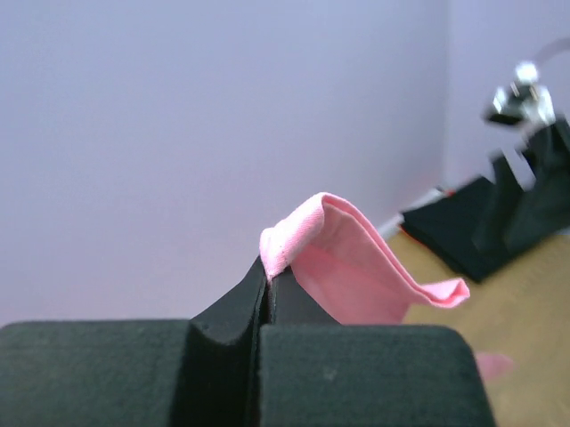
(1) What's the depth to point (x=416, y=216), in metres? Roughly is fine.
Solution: around 0.84 metres
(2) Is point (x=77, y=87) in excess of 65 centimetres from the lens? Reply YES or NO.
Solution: NO
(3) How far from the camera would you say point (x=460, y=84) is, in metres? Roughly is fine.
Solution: around 0.81 metres
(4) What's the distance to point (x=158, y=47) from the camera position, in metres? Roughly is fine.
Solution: around 0.46 metres
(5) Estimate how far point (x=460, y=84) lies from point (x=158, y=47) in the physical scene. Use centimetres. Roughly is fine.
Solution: around 68 centimetres
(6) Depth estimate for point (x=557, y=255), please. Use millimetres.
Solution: around 729 millimetres
